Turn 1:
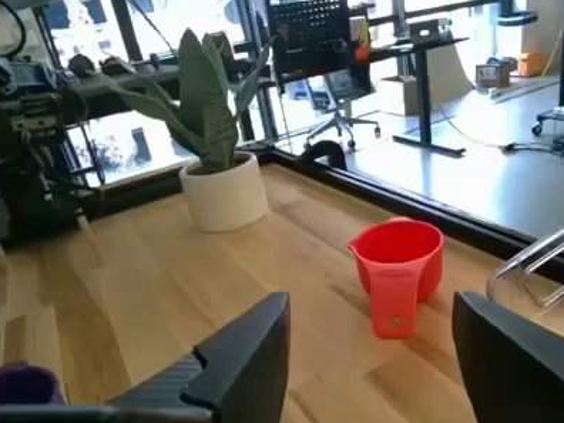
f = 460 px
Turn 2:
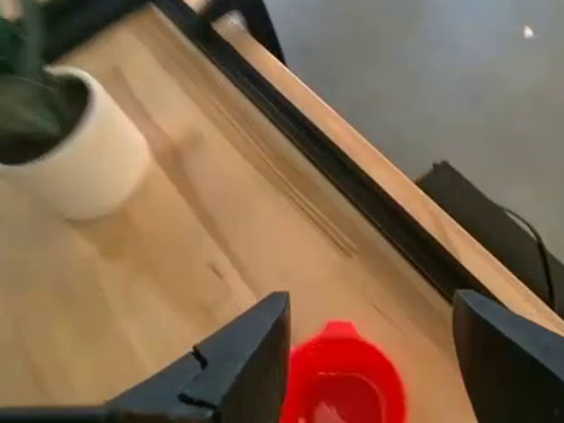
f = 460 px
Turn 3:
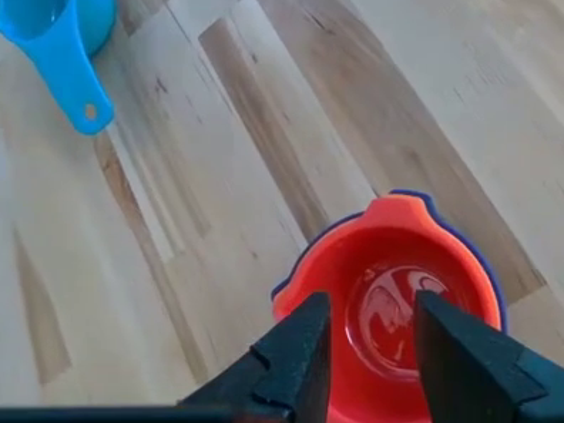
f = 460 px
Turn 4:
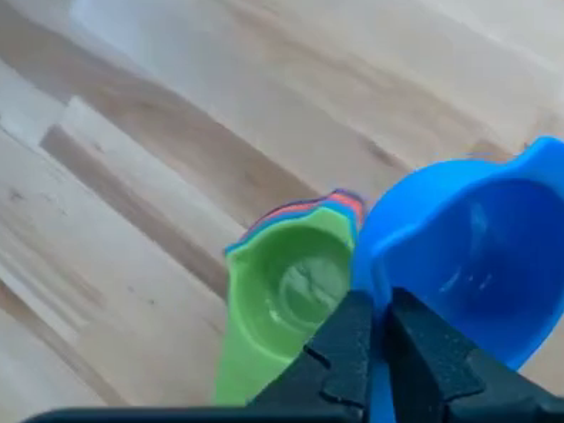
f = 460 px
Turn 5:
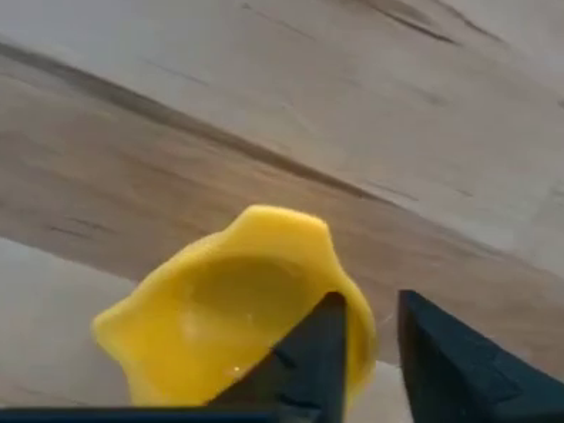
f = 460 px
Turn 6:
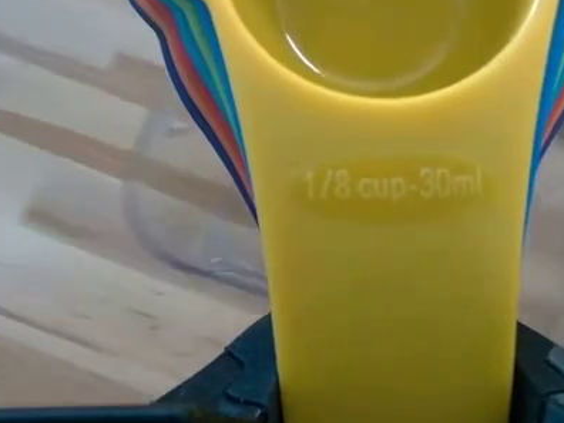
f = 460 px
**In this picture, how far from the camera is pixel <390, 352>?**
about 0.2 feet

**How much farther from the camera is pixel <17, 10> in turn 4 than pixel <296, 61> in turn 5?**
0.9 feet

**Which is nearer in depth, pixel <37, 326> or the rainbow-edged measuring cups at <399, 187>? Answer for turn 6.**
the rainbow-edged measuring cups at <399, 187>

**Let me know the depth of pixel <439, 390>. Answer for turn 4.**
about 0.2 feet

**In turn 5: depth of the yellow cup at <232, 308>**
about 0.3 feet

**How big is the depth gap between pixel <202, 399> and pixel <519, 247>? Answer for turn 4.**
about 0.5 feet

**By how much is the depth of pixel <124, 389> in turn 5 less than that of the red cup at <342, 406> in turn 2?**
0.4 feet

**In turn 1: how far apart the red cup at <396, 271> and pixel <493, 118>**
about 12.4 feet

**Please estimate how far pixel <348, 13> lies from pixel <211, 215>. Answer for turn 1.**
about 7.2 feet

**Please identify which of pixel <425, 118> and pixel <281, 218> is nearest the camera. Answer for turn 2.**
pixel <281, 218>

